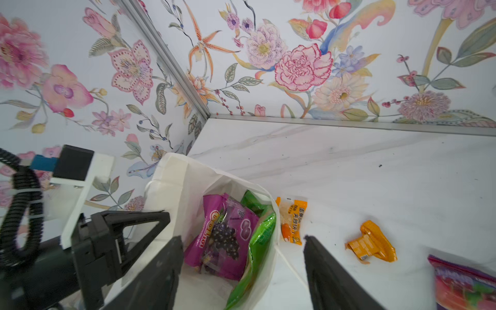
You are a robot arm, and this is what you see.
Prompt: Along the gripper's pointing direction, how far is the fingertip plane from the purple grape pack near <225, 235>?
Response: approx. 0.149m

Prompt: Based on this wrist cam shot, is the purple grape pack near <225, 235> left of where the TCP is now? Reply YES or NO.
Response: YES

